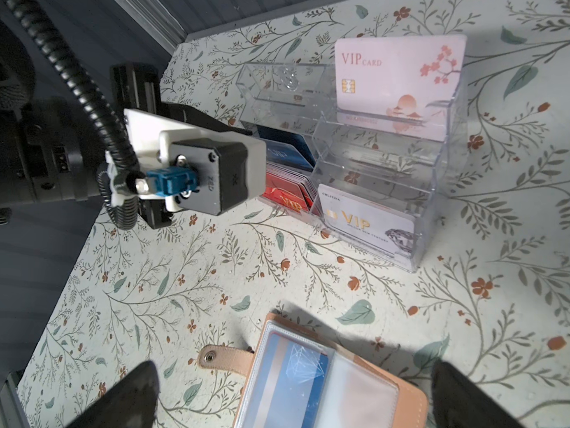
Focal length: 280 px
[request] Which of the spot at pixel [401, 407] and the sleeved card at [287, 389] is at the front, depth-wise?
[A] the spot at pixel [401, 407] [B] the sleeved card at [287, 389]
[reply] A
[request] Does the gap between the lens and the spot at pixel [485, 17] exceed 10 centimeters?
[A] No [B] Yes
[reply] B
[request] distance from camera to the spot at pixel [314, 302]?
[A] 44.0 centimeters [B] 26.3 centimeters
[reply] B
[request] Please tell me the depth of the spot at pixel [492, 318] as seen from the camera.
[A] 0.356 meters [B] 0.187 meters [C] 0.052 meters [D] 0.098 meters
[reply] B
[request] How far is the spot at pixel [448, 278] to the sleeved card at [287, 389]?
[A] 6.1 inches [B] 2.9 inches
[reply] A
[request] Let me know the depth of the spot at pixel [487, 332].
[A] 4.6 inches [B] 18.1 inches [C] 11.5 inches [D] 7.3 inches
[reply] D
